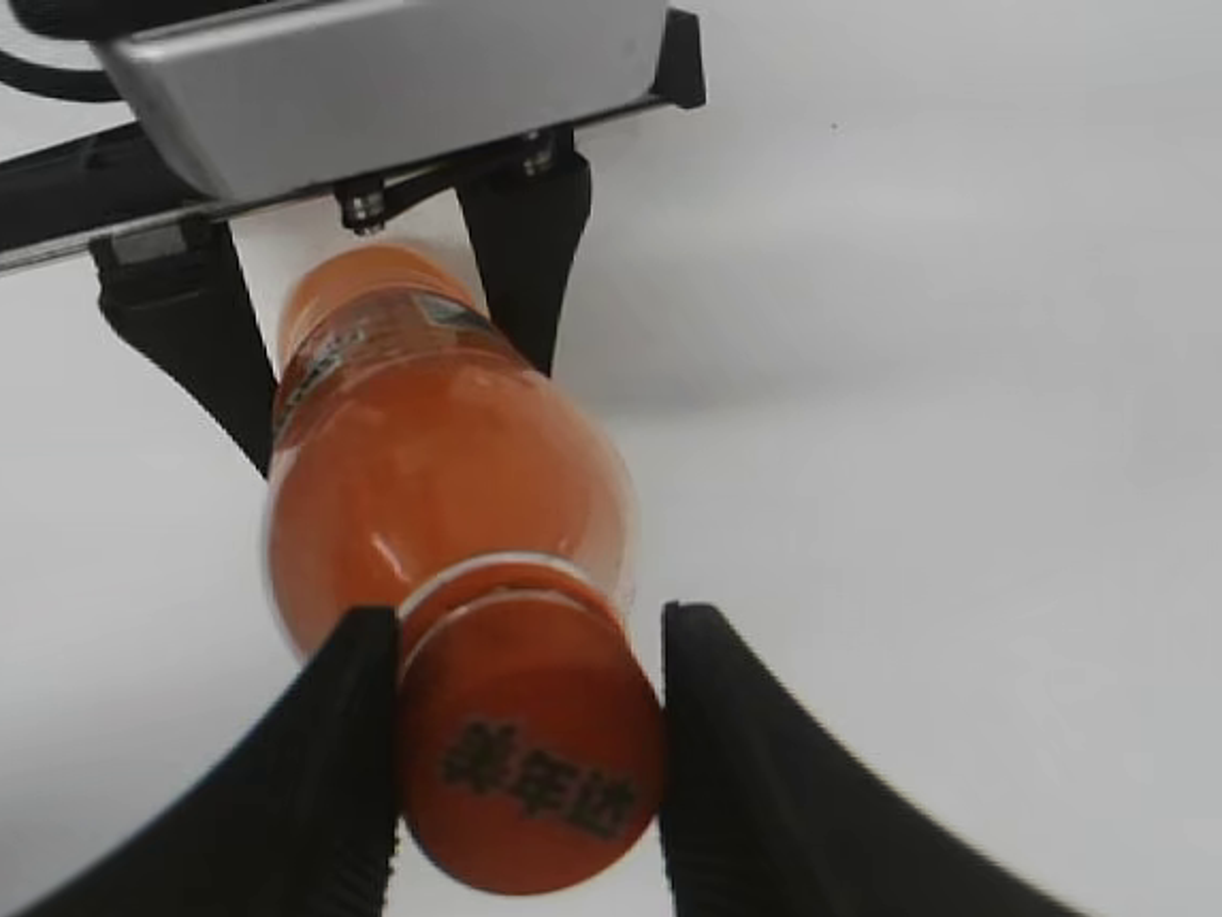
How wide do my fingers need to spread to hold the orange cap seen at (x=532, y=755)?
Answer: 1.0 inches
